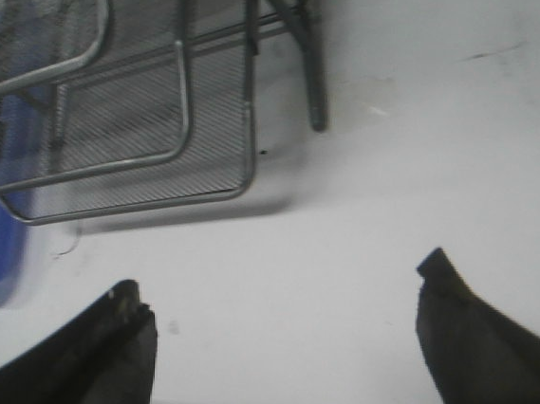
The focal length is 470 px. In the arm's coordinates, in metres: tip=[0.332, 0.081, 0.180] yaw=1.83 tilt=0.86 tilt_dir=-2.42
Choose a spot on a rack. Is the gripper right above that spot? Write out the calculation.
Rack: pixel (110, 39)
Where the gripper would land: (431, 343)
Error right in the picture ≈ -0.086 m
Error up in the picture ≈ 0.123 m
Picture right, in the arm's axes = (cos(yaw), sin(yaw)) = (cos(1.83), sin(1.83)) = (-0.256, 0.967)
Picture up, in the arm's axes = (-sin(yaw), cos(yaw)) = (-0.967, -0.256)
Move = error right · picture right + error up · picture up = -0.086 · (-0.256, 0.967) + 0.123 · (-0.967, -0.256) = (-0.097, -0.115) m
New position = tip + move = (0.332, 0.081) + (-0.097, -0.115) = (0.235, -0.034) m
Length of the move = √((-0.097)² + (-0.115)²) = 0.150 m
Lined up (within 0.02 m)? 0.150 ≥ 0.02, so no
